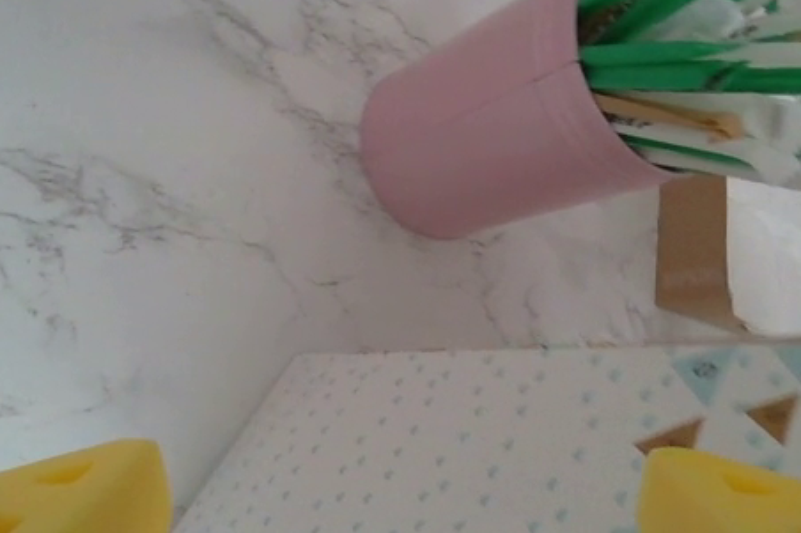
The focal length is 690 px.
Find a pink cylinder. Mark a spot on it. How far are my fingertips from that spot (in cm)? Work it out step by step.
Where the fingertips would meet: pixel (405, 482), depth ≈ 9.5 cm
Pink cylinder: pixel (484, 135), depth ≈ 31.1 cm
Ahead = object depth − fingertip depth = 31.1 − 9.5 = 21.6 cm
Right of the fingertips ≈ 3.8 cm
Down from the fingertips ≈ -8.9 cm
Total distance = √(ahead² + right² + down²) = √(21.6² + 3.8² + (-8.9)²) = 23.7 cm
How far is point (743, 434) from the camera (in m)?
0.145
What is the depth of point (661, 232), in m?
0.532
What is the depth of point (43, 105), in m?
0.297
